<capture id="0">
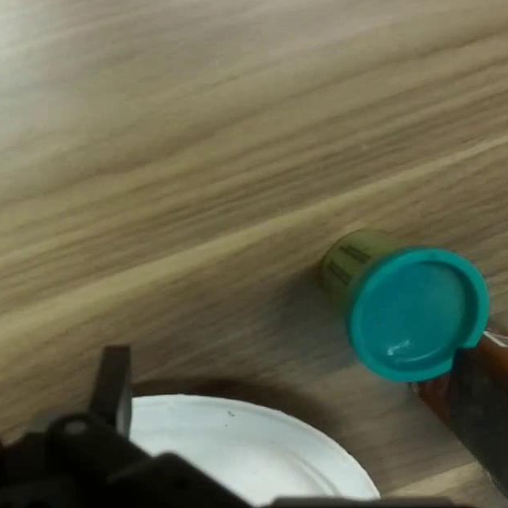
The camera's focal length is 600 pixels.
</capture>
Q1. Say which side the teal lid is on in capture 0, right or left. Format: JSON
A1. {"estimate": "right"}

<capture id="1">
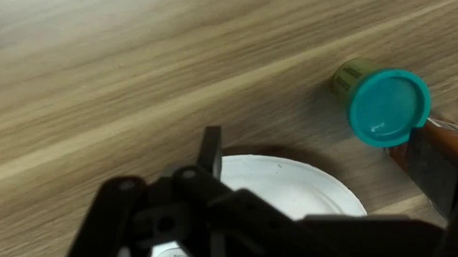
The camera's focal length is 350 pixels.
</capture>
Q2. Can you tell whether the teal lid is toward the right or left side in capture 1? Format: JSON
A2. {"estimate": "right"}

